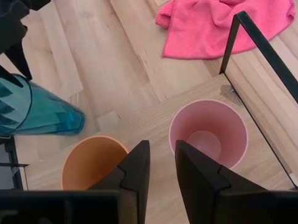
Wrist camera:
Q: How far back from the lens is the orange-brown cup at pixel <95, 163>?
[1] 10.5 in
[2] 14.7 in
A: 1
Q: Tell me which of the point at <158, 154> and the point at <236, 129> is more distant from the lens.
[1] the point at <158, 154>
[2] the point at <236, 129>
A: 1
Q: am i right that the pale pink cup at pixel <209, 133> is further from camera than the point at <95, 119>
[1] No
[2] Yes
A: 1
